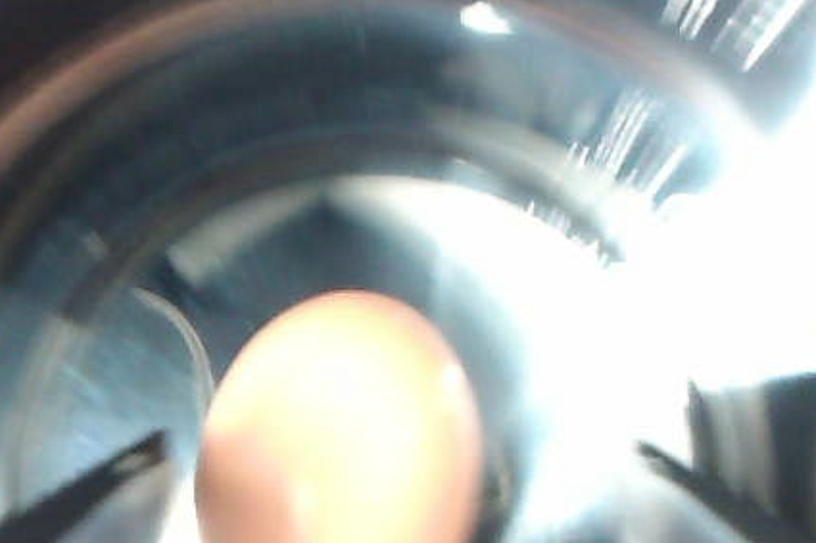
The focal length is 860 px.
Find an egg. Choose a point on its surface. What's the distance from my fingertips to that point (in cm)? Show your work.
Where the fingertips would meet: pixel (394, 451), depth ≈ 13.4 cm
Egg: pixel (338, 471), depth ≈ 12.4 cm
Forward = object depth − fingertip depth = 12.4 − 13.4 = -1.0 cm
Right of the fingertips ≈ -0.8 cm
Down from the fingertips ≈ 0.1 cm
Total distance = √(forward² + right² + down²) = √((-1.0)² + (-0.8)² + 0.1²) = 1.3 cm
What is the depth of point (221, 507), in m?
0.126
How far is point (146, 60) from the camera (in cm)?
17.9
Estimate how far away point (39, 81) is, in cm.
17.5
